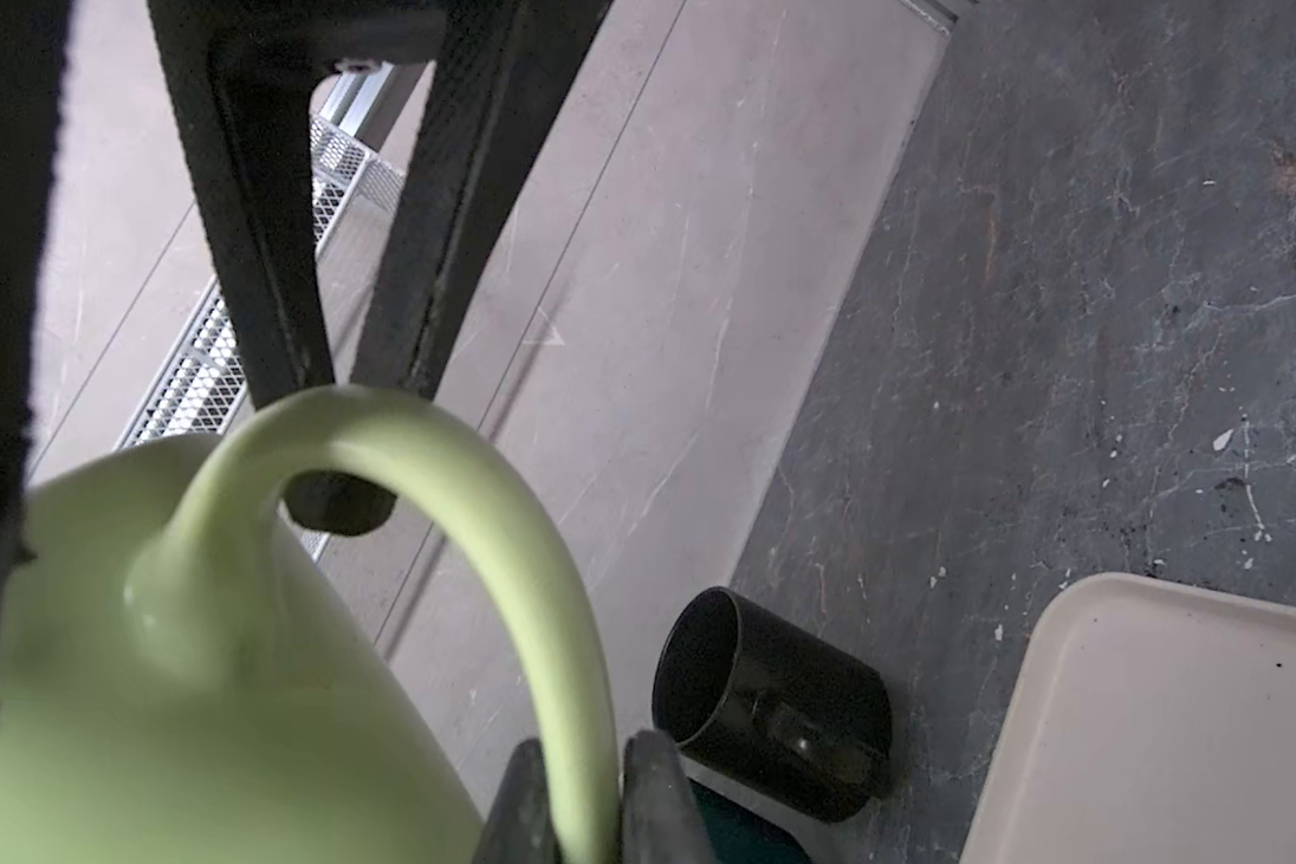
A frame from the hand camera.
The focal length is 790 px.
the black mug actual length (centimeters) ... 12.5
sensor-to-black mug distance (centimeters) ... 37.5
